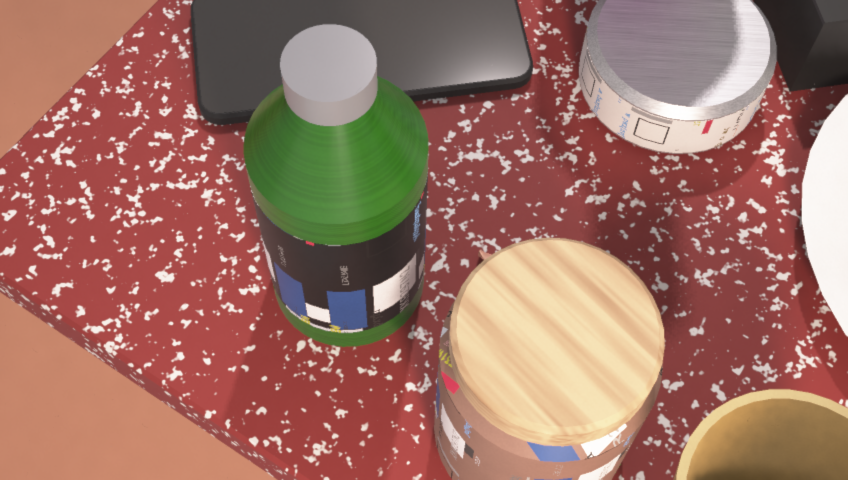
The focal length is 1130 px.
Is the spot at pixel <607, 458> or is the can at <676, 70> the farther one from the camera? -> The can at <676, 70>
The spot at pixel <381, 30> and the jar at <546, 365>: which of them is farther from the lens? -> The spot at pixel <381, 30>
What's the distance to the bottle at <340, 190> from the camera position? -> 37cm
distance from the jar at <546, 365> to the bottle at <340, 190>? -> 9cm
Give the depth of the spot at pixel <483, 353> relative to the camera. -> 36cm
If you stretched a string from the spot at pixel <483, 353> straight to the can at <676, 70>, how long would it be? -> 20cm
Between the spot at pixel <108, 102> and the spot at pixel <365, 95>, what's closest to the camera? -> The spot at pixel <365, 95>
